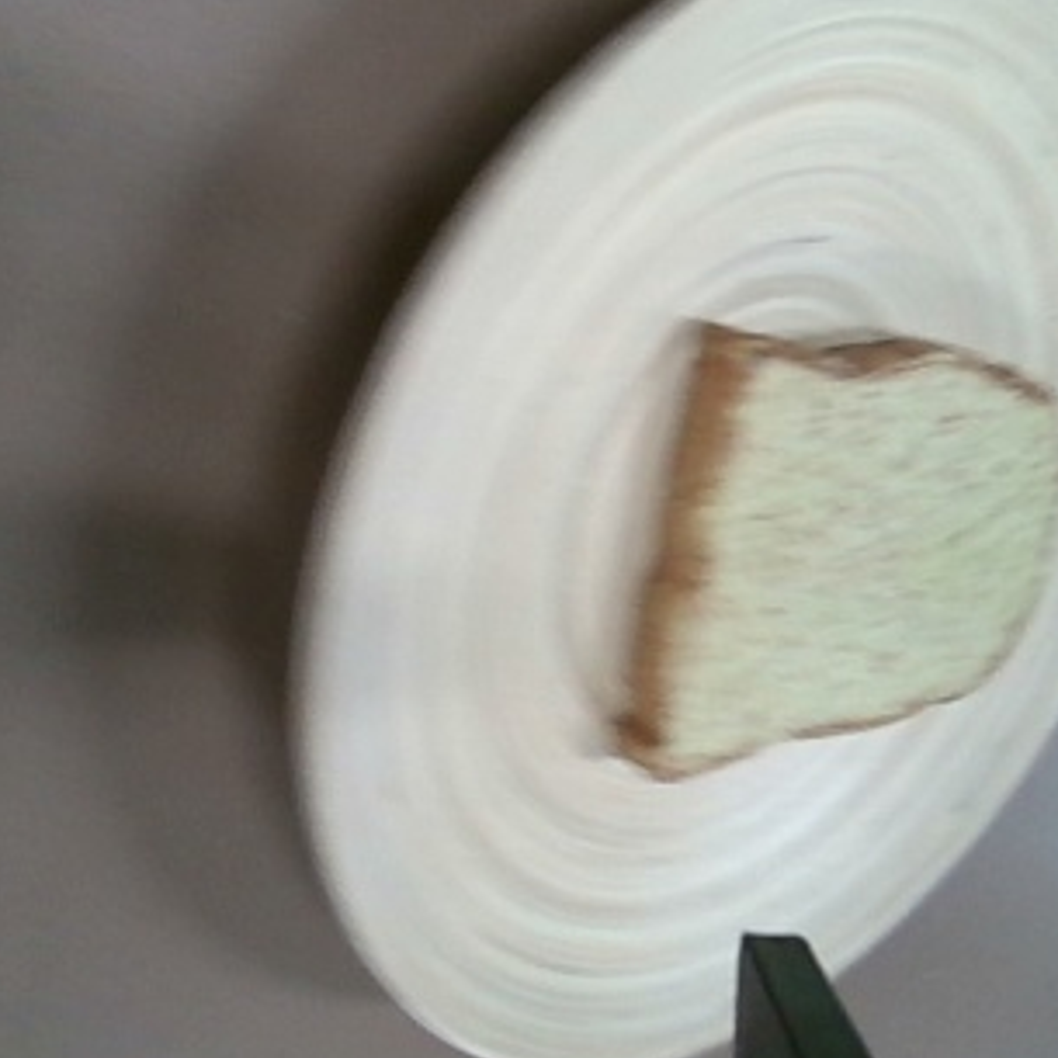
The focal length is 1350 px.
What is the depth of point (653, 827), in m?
0.38
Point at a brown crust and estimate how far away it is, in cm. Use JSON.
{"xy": [726, 355], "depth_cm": 32.3}
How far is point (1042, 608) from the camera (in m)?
0.44
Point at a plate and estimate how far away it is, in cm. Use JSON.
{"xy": [896, 126], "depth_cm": 32.8}
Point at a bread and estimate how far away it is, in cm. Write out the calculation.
Pixel: (865, 490)
Edge pixels: (815, 734), (894, 340)
Apparent size = √((894 − 815)² + (734 − 340)²) = 402 px
Real size ≈ 11.2 cm
Distance = focal length × real size / apparent size = 1350 × 11.2 / 402 = 37.6 cm
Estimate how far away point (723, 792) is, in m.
0.39
